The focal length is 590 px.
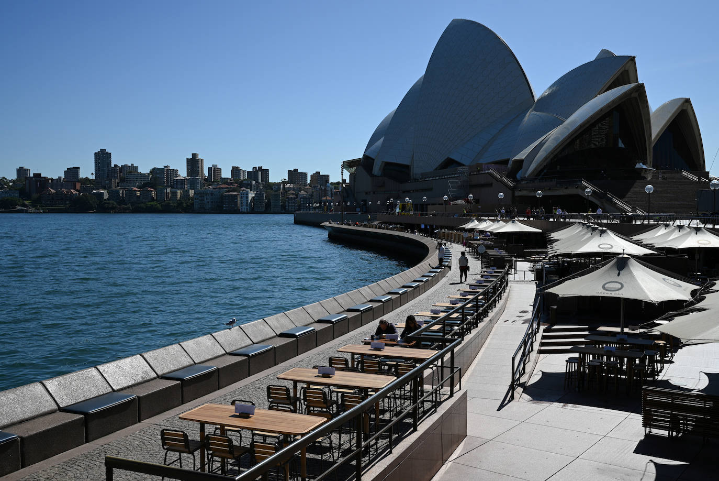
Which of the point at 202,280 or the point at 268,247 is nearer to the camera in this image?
the point at 202,280

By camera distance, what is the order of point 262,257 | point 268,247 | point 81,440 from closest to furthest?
point 81,440 → point 262,257 → point 268,247

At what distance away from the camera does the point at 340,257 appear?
50.8m

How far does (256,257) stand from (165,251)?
12087 millimetres

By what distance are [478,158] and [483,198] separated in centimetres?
917

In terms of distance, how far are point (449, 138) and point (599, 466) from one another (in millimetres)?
72012

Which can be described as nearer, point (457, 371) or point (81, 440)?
point (81, 440)

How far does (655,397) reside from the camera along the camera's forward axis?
702 cm

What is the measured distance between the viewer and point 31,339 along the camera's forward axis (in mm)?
19594

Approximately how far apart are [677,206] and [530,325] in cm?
3851

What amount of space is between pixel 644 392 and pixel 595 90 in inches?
2366

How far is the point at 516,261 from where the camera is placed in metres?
27.2

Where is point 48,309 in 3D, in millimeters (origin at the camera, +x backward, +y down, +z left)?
(-25562, 3007, 13490)

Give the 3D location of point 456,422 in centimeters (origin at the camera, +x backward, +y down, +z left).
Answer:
(-654, 201, -107)

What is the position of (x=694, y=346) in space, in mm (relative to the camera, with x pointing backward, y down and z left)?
(-11883, 2136, -6756)

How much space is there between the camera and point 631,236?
24.5 meters

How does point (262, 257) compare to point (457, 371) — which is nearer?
point (457, 371)

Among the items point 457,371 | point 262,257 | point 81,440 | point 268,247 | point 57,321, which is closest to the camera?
point 81,440

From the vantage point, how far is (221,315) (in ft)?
79.2

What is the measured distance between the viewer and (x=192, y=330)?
822 inches

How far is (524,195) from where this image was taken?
56938 millimetres

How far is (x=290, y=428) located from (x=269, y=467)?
153 cm

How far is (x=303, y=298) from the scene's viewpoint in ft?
93.3
